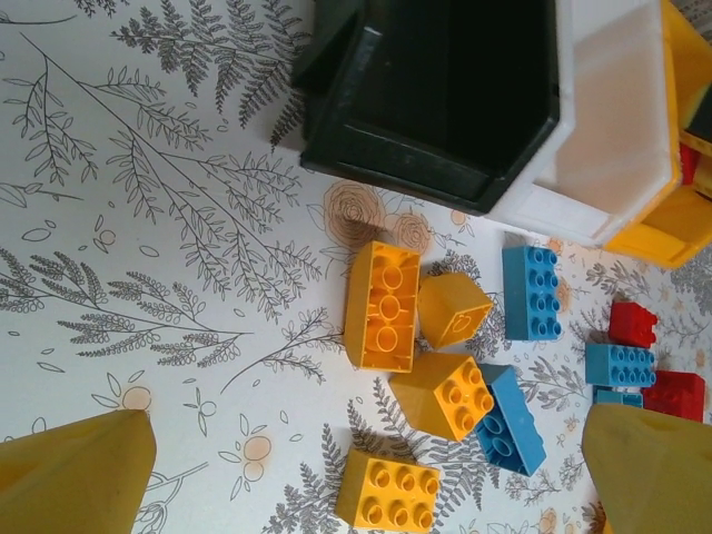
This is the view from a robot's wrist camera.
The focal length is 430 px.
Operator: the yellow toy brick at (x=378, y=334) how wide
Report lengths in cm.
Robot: 3.6
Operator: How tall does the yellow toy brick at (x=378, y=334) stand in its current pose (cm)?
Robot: 2.3
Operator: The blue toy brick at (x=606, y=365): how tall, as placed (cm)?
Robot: 2.5
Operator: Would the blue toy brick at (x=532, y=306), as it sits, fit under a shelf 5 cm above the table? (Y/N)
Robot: Y
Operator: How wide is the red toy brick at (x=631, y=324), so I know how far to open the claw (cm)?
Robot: 3.4
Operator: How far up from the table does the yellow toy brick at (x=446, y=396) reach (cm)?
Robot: 4.3
